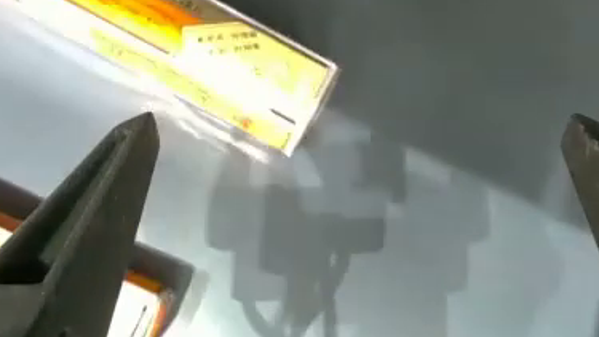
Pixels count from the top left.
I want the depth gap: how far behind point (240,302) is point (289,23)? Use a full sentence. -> Point (289,23) is farther from the camera than point (240,302) by 3.8 cm.
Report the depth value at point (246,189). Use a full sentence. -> The distance between the lens and point (246,189) is 25.5 cm.
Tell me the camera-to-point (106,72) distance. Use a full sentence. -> In camera coordinates, point (106,72) has a depth of 25.6 cm.
